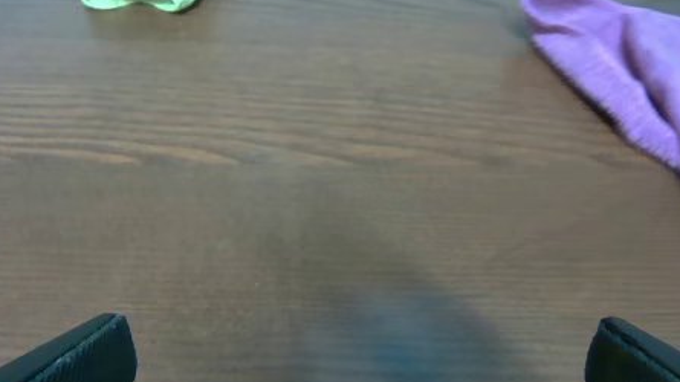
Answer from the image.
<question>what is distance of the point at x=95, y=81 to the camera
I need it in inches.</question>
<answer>14.6</answer>
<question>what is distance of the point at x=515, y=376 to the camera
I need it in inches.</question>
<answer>9.2</answer>
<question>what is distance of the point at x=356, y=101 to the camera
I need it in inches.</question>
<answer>14.5</answer>
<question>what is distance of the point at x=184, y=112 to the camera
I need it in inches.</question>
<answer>13.9</answer>
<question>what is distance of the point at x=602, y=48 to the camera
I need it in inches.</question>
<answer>15.8</answer>
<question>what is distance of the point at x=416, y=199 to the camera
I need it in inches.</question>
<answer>12.1</answer>
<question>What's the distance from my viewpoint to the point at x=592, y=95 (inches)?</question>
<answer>15.0</answer>
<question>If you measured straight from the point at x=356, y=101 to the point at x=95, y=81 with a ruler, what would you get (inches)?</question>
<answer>7.7</answer>
